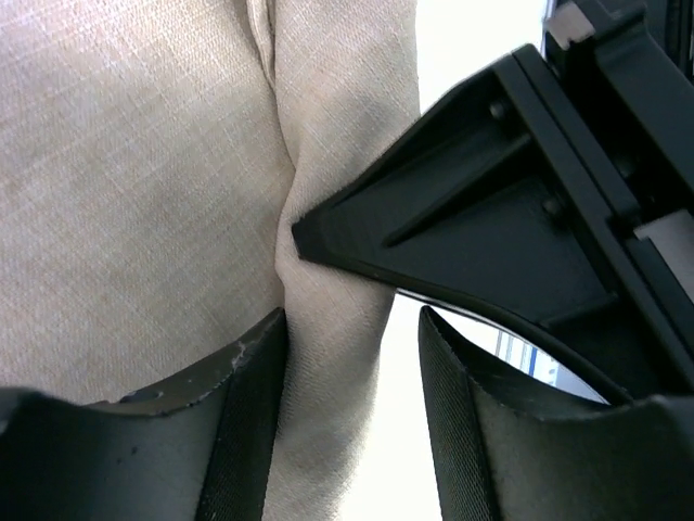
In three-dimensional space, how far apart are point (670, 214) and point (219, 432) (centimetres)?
9.8 centimetres

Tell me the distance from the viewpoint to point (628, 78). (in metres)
0.085 metres

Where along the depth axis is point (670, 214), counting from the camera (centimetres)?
8.5 centimetres

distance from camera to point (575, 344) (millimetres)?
88 millimetres

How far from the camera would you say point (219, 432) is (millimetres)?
77 millimetres

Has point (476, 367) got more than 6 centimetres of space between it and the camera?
yes

